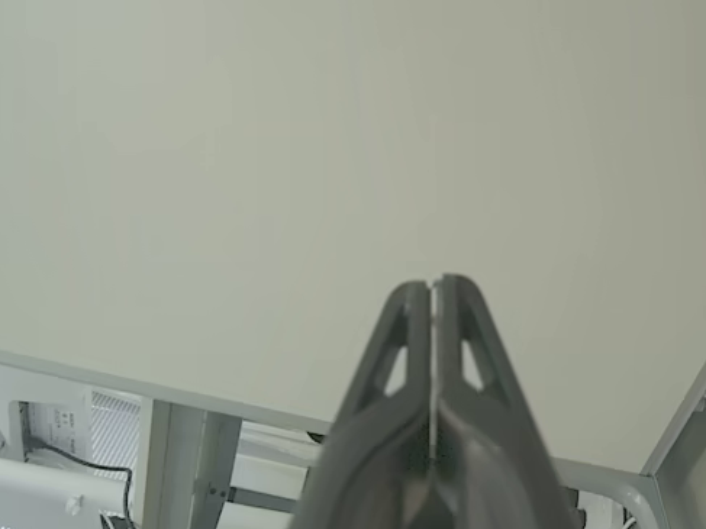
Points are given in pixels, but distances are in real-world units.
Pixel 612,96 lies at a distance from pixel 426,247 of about 25 cm.
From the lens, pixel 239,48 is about 66 cm away.
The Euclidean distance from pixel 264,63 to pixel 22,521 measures 102 cm.
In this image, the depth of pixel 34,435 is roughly 117 cm.
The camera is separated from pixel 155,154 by 73 cm.
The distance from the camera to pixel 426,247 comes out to 76 cm.
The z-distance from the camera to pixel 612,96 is 65 cm.
